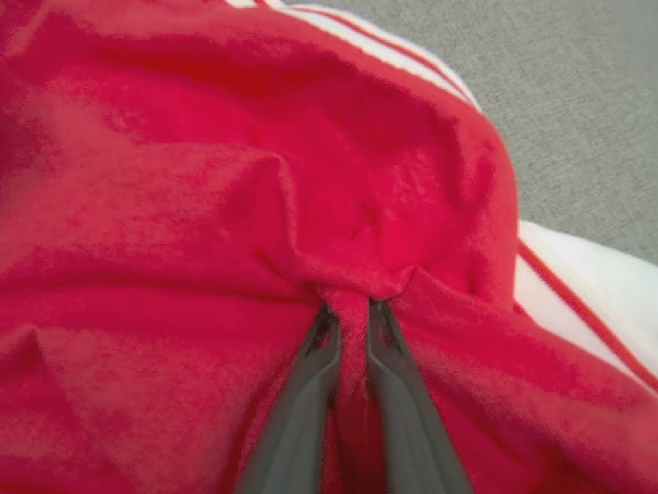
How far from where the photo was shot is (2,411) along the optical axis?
7.4 cm

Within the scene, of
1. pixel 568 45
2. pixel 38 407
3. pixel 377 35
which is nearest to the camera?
pixel 38 407

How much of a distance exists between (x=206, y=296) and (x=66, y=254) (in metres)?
0.033

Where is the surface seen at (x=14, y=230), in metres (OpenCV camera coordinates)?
(-0.074, -0.004, 0.081)

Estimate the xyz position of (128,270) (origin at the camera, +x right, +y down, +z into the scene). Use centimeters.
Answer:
(-4.8, 0.6, 8.3)

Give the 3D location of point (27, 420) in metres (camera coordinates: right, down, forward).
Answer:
(-0.066, 0.038, 0.074)

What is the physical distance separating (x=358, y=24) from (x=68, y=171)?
0.340ft

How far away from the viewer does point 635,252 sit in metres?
0.114

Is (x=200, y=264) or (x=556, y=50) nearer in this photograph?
(x=200, y=264)

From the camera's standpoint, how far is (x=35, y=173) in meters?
0.088

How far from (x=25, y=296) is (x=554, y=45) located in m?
0.207

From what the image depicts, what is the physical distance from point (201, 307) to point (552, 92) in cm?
15.0

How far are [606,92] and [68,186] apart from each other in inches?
7.90

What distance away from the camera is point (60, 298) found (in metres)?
0.081

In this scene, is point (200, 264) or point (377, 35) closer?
point (200, 264)

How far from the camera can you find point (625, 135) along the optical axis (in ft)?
0.432

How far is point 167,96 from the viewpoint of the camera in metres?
0.099

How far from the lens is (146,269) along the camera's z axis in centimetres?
8.3

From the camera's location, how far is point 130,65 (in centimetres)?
9.9

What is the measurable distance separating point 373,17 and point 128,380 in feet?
0.456

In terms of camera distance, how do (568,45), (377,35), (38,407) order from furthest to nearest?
(568,45) > (377,35) > (38,407)

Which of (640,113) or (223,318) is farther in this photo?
(640,113)

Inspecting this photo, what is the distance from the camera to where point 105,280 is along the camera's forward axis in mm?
83
